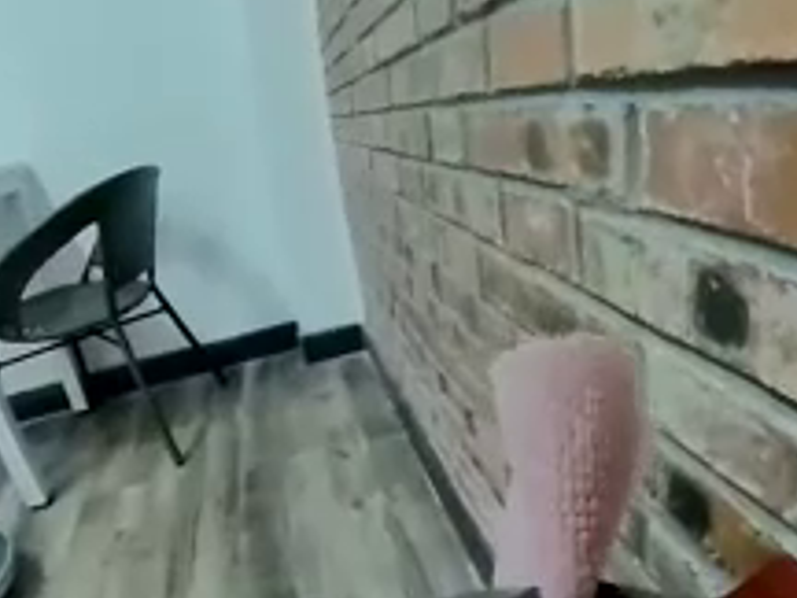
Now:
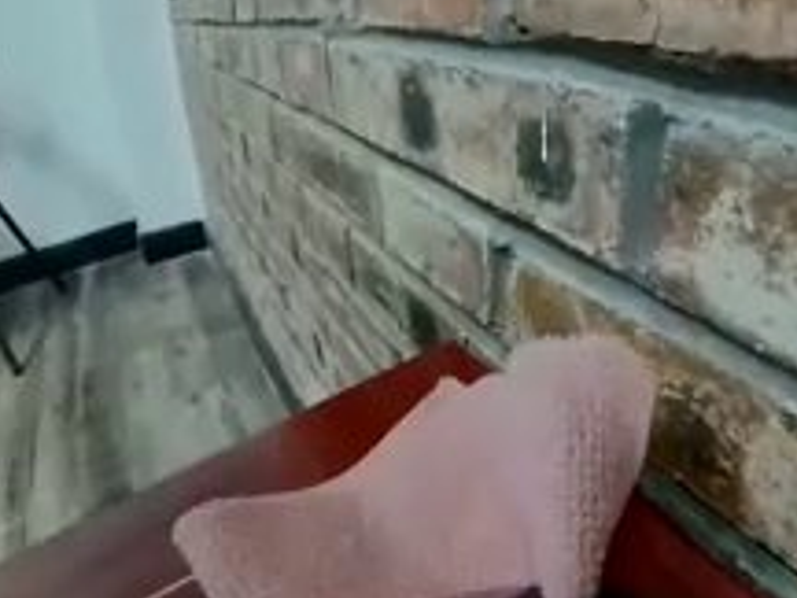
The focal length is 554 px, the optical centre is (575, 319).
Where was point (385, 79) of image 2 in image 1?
[673, 266]
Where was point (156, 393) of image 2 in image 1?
[319, 495]
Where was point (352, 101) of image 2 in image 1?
[616, 276]
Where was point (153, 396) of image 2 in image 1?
[315, 498]
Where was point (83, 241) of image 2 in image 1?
[245, 339]
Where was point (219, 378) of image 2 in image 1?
[381, 484]
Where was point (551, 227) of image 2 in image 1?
out of view
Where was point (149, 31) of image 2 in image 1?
[312, 148]
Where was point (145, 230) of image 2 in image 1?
[306, 332]
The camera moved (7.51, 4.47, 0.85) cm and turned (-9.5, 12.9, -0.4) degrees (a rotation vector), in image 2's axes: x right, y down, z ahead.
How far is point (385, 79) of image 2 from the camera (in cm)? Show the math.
Same point in image 1: (673, 266)
Lens distortion: too large to triangulate
Depth ~ 23.4 cm
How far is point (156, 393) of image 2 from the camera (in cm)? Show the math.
Same point in image 1: (319, 495)
Lens distortion: too large to triangulate
Depth ~ 94.4 cm
